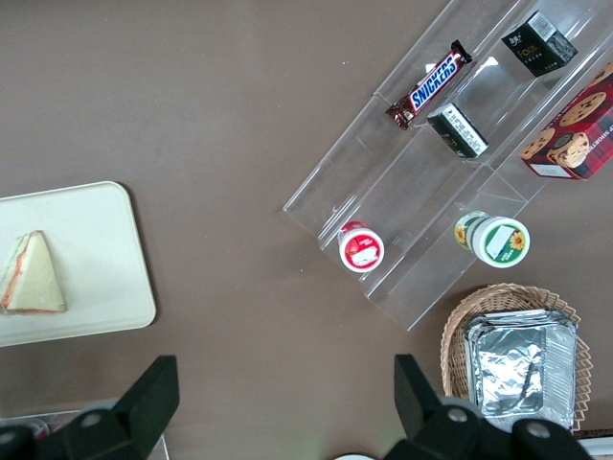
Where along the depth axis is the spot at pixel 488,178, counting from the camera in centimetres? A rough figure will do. 57 centimeters.
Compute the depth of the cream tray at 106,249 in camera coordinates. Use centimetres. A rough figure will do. 64 centimeters.
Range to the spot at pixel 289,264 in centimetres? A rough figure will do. 64 centimeters.
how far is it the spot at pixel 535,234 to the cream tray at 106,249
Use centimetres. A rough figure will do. 71 centimeters.
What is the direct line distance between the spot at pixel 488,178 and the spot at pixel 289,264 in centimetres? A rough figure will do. 34 centimeters.
